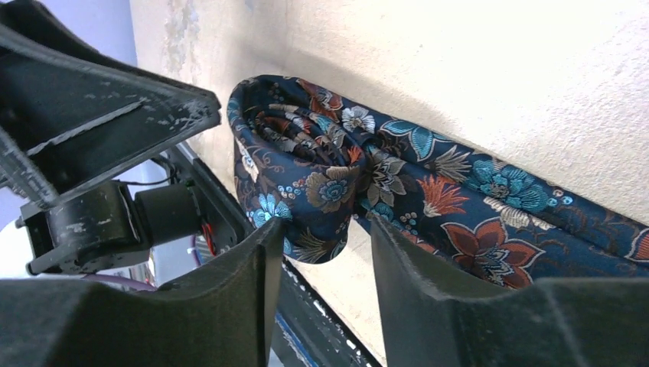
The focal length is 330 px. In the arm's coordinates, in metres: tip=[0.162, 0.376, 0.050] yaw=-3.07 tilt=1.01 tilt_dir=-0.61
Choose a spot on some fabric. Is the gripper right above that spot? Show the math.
Fabric: pixel (413, 172)
Where the gripper would land: (327, 222)
Error right in the picture ≈ 0.022 m
Error up in the picture ≈ 0.023 m
Picture right, in the arm's axes = (cos(yaw), sin(yaw)) = (cos(-3.07), sin(-3.07)) = (-0.997, -0.072)
Picture up, in the arm's axes = (-sin(yaw), cos(yaw)) = (0.072, -0.997)
Move = error right * picture right + error up * picture up = 0.022 * (-0.997, -0.072) + 0.023 * (0.072, -0.997) = (-0.020, -0.025) m
Goal = tip + move = (0.162, 0.376) + (-0.020, -0.025) = (0.142, 0.351) m
Length of the move = sqrt((-0.020)^2 + (-0.025)^2) = 0.032 m
Lined up (within 0.02 m)? 0.032 >= 0.02, so no
